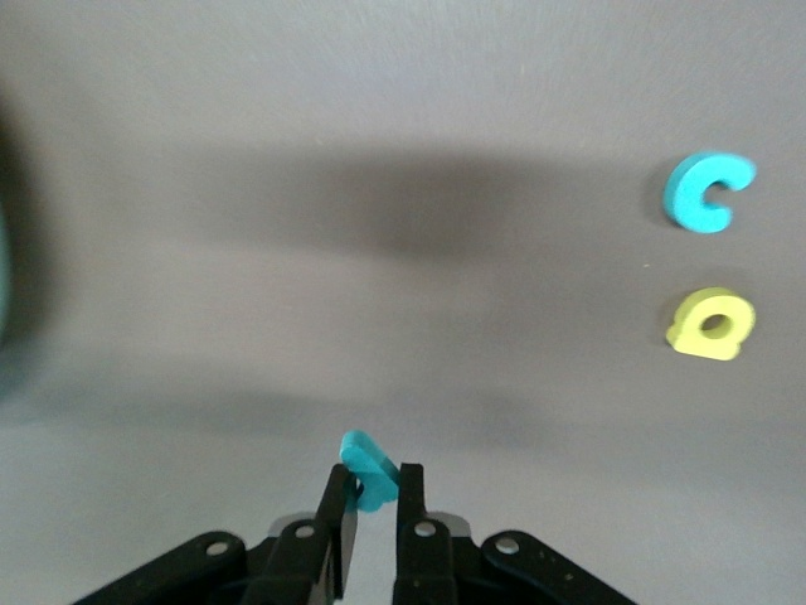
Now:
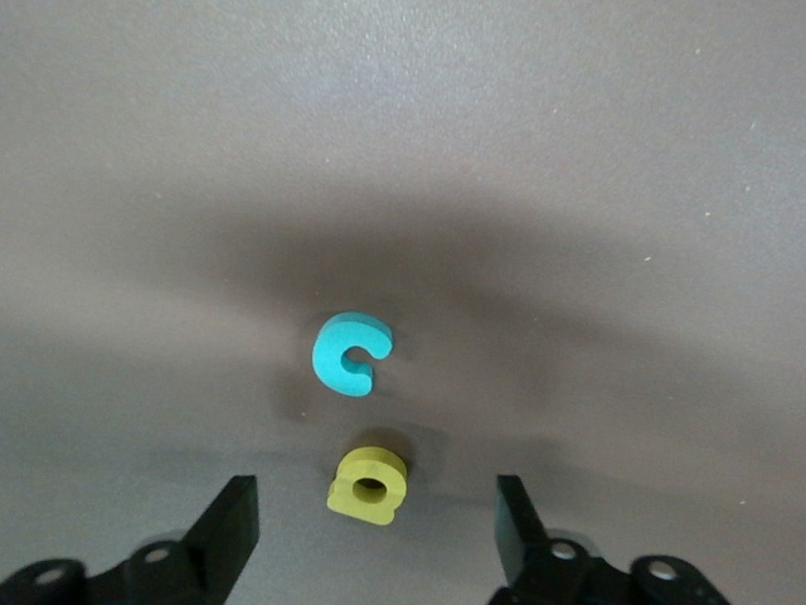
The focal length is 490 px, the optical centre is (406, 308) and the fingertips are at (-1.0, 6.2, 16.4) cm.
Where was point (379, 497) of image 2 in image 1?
[726, 331]
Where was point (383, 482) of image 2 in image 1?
[730, 315]
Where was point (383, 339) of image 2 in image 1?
[745, 170]
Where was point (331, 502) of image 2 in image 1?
[679, 344]
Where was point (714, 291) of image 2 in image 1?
out of view
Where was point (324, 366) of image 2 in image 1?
[684, 206]
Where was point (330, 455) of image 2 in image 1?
[671, 301]
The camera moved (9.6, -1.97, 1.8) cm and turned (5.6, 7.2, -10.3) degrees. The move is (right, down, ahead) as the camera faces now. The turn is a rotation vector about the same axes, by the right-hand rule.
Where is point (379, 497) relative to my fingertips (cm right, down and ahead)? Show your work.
Match in image 1: (726, 331)
Lens distortion: small
With the camera's turn undone = (726, 331) rotated by (-5.6, -7.2, 10.3) degrees = (636, 425)
Parallax in x = 636 − 379 = 257 px
Pixels from centre = 636 − 406 = 230 px
Depth = (focal length × move right − pixels from centre × move ahead) / parallax = (490 × 9.6 − 230 × 1.8) / 257 = (4704 − 414) / 257 = 4290 / 257 = 16.7 cm
Right of the camera = (x − centre x) × depth / focal length = (379 − 406) × 16.7 / 490 = -0.9 cm
Down from the camera = (y − centre y) × depth / focal length = (497 − 308) × 16.7 / 490 = 6.4 cm
From the fingertips = (right, down, depth) − fingertips = (-0.9, 6.4, 16.7) − (-1.0, 6.2, 16.4) = (0.1, 0.2, 0.3) cm
Between the fingers? yes
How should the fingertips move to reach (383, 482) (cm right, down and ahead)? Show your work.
Match in image 1: (730, 315)
Lens distortion: small
With the camera's turn undone = (730, 315) rotated by (-5.6, -7.2, 10.3) degrees = (641, 410)
Parallax in x = 641 − 383 = 258 px
Pixels from centre = 641 − 406 = 235 px
Depth = (focal length × move right − pixels from centre × move ahead) / parallax = (490 × 9.6 − 235 × 1.8) / 258 = (4704 − 423) / 258 = 4281 / 258 = 16.6 cm
Right of the camera = (x − centre x) × depth / focal length = (383 − 406) × 16.6 / 490 = -0.8 cm
Down from the camera = (y − centre y) × depth / focal length = (482 − 308) × 16.6 / 490 = 5.9 cm
From the fingertips = (right, down, depth) − fingertips = (-0.8, 5.9, 16.6) − (-1.0, 6.2, 16.4) = (0.2, -0.3, 0.2) cm
Between the fingers? yes
